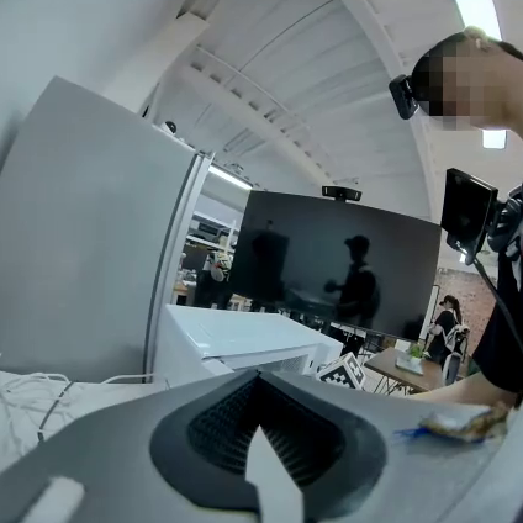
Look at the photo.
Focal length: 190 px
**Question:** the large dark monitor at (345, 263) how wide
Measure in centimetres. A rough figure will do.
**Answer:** Around 70 centimetres across.

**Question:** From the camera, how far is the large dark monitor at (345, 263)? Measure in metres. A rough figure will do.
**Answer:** 1.01 metres or so.

